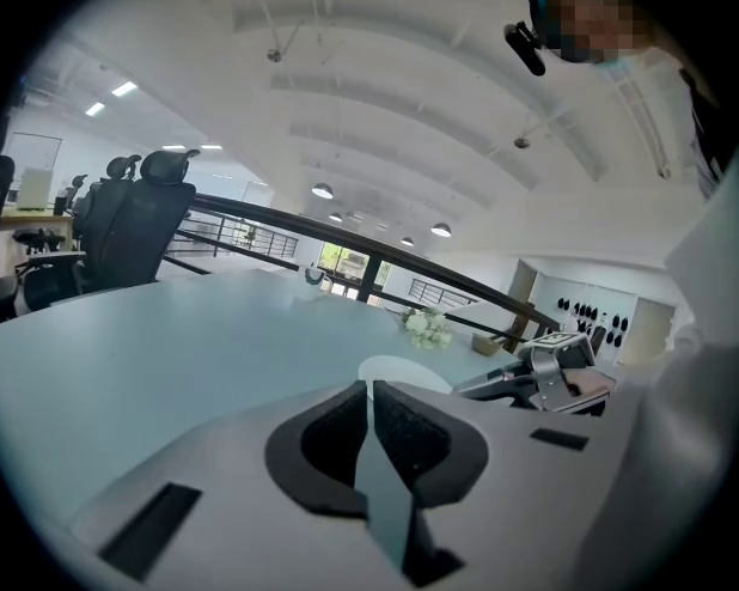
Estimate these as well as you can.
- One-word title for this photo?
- Office
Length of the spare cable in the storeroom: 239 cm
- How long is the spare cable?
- The spare cable is 239 cm long.
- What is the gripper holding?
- The gripper doesn't appear to be holding anything.
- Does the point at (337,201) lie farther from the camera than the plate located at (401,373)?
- Yes.
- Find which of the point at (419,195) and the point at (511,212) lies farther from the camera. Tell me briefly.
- The point at (419,195) is deeper.
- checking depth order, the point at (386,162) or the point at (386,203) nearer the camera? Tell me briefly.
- The nearer one is the point at (386,162).
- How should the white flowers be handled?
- Grip them gently and low down so the petals aren't crushed.
